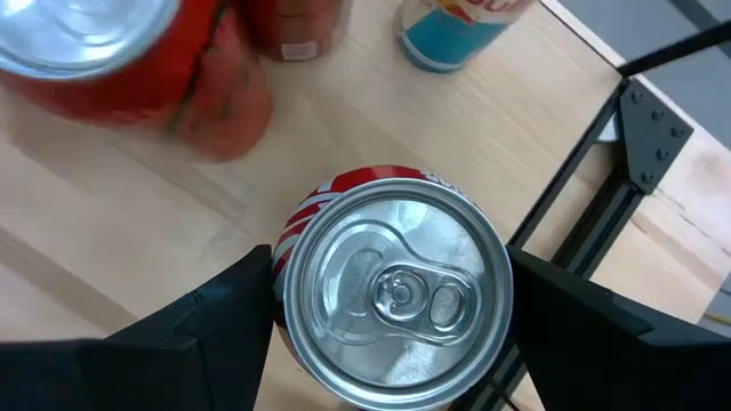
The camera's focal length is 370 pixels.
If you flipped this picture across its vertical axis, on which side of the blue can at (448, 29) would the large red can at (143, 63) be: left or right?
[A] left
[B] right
B

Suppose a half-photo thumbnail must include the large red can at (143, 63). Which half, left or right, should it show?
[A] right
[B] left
B

